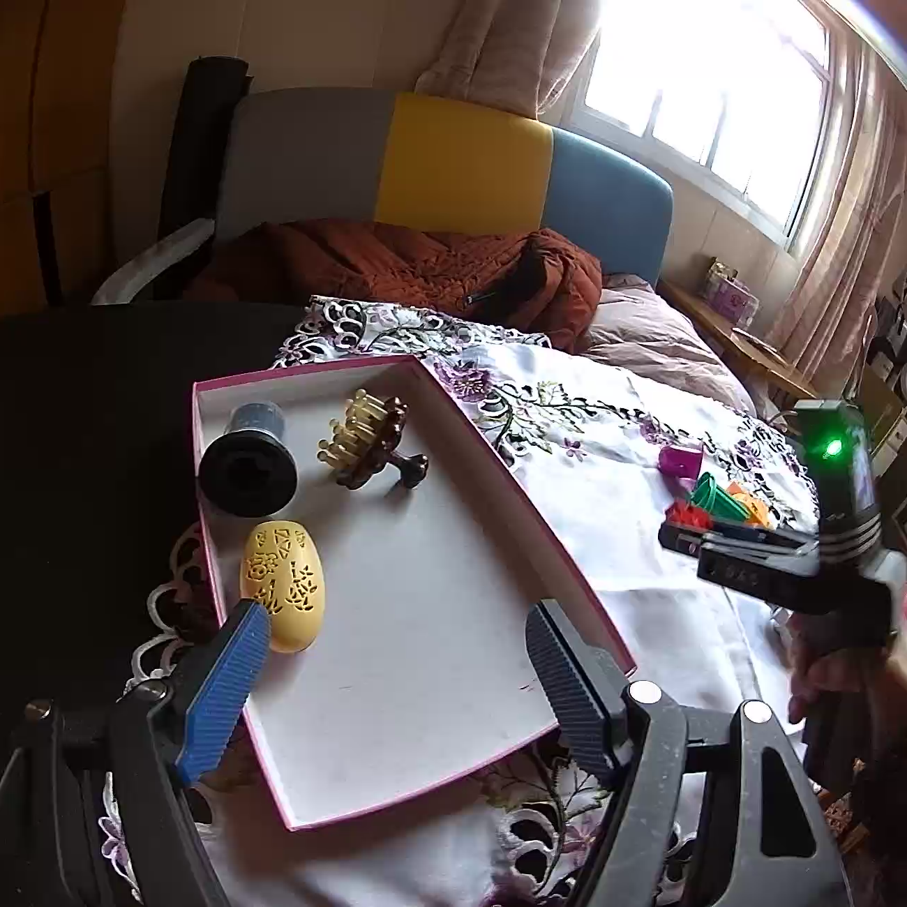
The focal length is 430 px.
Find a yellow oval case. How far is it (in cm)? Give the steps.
Location: (280, 568)
Endpoints: (239, 586), (324, 586)
Apparent size = 324 - 239 = 85 px
Physical size ≈ 4.2 cm
Depth = focal length · physical size / apparent size = 430 · 4.2 / 85 = 21.2 cm
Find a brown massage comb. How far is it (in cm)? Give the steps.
Location: (361, 445)
Endpoints: (370, 395), (373, 475)
Apparent size = √((373 - 370)² + (475 - 395)²) = 80 px
Physical size ≈ 5.0 cm
Depth = focal length · physical size / apparent size = 430 · 5.0 / 80 = 26.9 cm
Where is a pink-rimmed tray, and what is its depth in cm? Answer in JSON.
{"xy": [415, 688], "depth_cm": 19.9}
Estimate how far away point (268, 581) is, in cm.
19.7
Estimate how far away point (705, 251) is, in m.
1.046
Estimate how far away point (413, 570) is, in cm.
24.7
